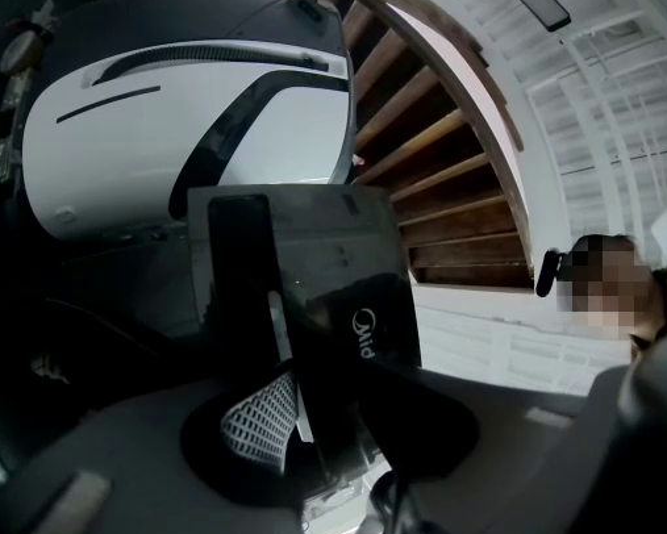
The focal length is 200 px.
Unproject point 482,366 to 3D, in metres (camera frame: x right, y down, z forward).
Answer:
(1.605, 1.072, 1.733)

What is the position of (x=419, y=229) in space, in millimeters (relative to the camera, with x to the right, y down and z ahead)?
(822, -361, 1814)

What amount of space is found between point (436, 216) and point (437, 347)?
175.1 cm

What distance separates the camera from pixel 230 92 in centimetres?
28.9

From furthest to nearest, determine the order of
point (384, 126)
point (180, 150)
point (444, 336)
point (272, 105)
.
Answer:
point (444, 336), point (384, 126), point (272, 105), point (180, 150)

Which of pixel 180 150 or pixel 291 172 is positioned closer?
pixel 180 150

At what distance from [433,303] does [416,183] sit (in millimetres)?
1297

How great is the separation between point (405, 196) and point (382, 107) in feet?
2.659

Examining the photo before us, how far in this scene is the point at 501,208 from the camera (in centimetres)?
108.4

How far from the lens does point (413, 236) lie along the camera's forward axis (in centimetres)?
189.9

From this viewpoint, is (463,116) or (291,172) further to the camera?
(463,116)

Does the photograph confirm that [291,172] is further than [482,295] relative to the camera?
No

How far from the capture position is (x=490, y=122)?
2.807ft

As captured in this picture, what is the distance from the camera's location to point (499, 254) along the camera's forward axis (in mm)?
1289

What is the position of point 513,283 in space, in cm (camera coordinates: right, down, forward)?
(147.2, 13.5, 130.6)

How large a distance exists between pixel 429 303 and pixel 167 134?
235.7cm

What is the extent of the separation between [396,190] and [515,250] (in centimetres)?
103.5

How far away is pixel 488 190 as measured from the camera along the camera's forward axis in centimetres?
102.6

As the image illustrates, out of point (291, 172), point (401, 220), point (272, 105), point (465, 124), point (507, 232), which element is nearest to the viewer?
point (272, 105)

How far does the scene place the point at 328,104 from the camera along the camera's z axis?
1.286 feet

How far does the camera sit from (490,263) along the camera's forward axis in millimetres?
1372

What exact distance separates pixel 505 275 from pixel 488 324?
465mm

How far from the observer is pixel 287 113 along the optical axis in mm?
362
